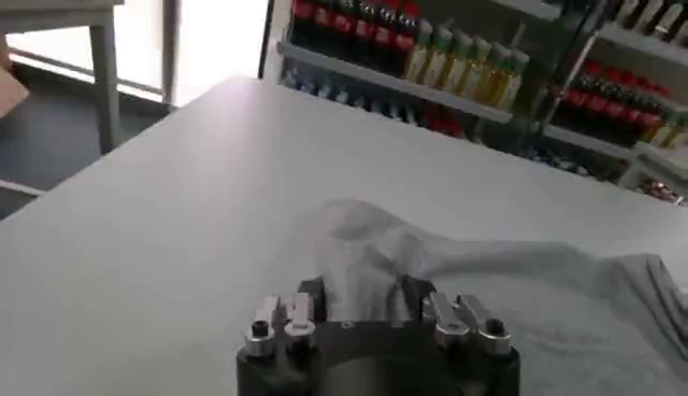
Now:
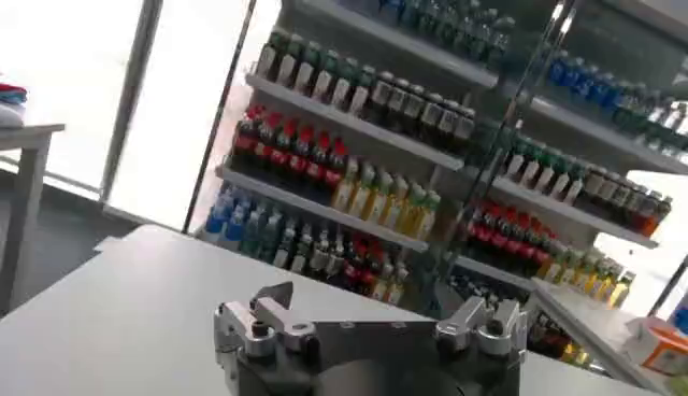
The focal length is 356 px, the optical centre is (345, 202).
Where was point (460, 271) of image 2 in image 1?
[545, 144]
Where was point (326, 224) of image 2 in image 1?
[396, 99]
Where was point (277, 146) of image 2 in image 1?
[341, 11]
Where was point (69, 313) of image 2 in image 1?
[195, 137]
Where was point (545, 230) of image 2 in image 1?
[655, 89]
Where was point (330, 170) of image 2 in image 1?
[401, 35]
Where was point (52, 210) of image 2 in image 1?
[123, 114]
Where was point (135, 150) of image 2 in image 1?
[188, 42]
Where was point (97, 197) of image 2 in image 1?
[160, 99]
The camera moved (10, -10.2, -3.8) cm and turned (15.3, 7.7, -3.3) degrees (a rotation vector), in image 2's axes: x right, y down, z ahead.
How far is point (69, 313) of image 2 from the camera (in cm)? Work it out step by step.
Match in image 1: (195, 137)
Lens distortion: small
Corrected for the turn = (195, 137) rotated by (-15.3, -7.7, 3.3) degrees = (139, 221)
Shift in y = 221 - 313 = -92 px
Pixels from centre = 221 - 202 = 19 px
Depth = (focal length × move down - pixels from centre × move ahead) / shift = (356 × (-10.2) - 19 × (-3.8)) / (-92) = (-3631.2 - (-72.2)) / (-92) = -3559 / (-92) = 38.7 cm
